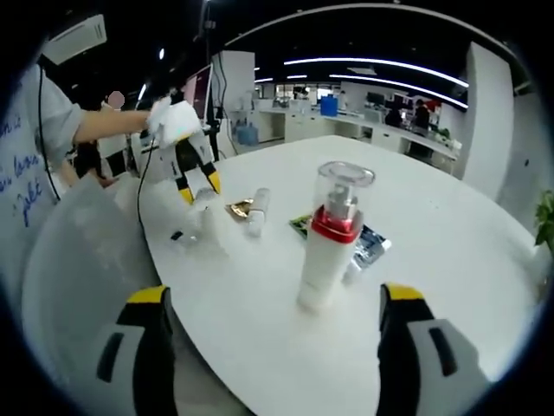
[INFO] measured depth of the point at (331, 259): 5.4 in
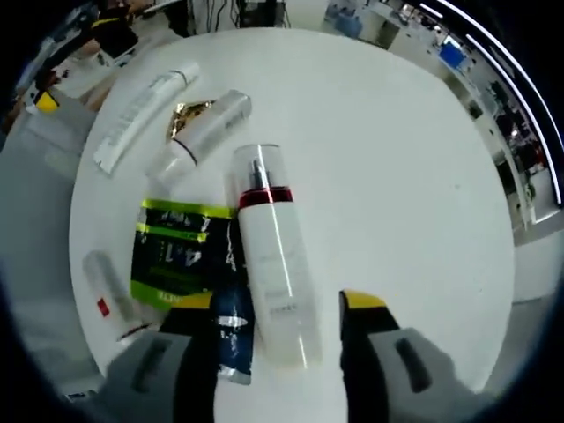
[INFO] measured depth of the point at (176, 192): 5.9 in
